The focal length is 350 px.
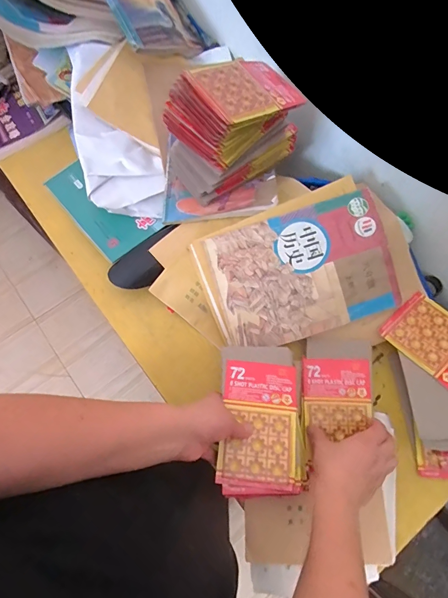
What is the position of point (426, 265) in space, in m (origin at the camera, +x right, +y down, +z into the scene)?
(0.329, -0.054, 0.574)

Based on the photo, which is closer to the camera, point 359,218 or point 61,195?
point 359,218

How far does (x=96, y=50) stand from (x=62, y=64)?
0.068 meters

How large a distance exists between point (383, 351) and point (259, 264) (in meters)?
0.236

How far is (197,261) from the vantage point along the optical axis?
1.791ft

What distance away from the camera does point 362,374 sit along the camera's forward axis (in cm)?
52.2

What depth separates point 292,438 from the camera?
45.2cm

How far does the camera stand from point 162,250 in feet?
1.831

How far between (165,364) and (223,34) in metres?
0.618

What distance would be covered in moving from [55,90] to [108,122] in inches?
5.06

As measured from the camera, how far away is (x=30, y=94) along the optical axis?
63.7 cm

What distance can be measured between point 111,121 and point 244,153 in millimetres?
267

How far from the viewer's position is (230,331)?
20.91 inches

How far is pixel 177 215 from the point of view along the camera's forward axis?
0.570 m

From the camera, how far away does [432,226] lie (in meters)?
0.540

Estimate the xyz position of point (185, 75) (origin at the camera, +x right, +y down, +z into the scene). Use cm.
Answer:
(-4.7, -27.2, 43.2)

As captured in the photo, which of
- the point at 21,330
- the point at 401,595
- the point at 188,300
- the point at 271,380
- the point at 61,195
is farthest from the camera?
the point at 21,330

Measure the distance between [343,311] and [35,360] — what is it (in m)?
1.171

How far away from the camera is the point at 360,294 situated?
0.516 meters

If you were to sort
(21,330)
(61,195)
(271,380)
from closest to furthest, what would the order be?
(271,380), (61,195), (21,330)

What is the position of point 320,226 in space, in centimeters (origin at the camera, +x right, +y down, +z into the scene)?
(14.3, -10.7, 52.1)

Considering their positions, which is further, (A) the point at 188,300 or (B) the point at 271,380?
(A) the point at 188,300
